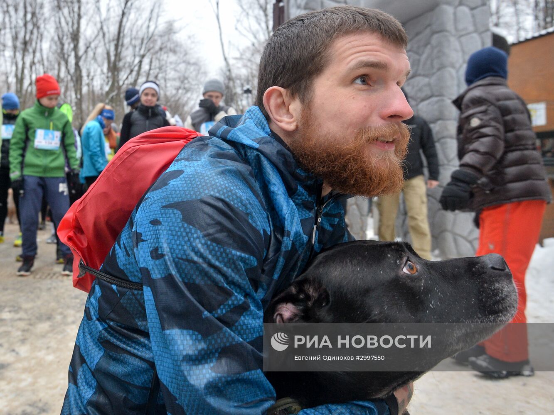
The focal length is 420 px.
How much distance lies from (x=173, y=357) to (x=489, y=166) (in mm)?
2726

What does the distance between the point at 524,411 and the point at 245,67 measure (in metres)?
14.3

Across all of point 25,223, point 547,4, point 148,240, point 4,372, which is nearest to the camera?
point 148,240

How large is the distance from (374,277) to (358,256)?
0.09 m

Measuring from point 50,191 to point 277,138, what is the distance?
15.7 ft

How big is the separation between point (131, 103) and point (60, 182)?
2177mm

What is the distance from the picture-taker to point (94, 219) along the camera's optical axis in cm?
132

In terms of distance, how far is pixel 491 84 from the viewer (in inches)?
126

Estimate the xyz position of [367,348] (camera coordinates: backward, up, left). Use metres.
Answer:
(-1.36, -0.46, -0.29)

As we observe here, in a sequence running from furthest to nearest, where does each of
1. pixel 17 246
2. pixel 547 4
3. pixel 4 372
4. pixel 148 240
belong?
pixel 547 4 → pixel 17 246 → pixel 4 372 → pixel 148 240

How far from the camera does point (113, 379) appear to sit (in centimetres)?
120

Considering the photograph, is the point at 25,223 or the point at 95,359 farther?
the point at 25,223

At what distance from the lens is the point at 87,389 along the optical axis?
48.7 inches

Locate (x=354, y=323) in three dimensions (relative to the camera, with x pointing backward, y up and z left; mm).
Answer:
(-1366, -376, -253)

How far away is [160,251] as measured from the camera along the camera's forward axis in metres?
1.03

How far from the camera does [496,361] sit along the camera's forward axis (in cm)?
306

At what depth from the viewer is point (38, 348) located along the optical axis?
132 inches

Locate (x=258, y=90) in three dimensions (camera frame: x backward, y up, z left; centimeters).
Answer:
(-165, 46, 7)

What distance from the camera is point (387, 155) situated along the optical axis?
1.47 meters

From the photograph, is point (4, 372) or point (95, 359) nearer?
point (95, 359)

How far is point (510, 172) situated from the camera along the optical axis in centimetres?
302

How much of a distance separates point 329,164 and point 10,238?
790cm
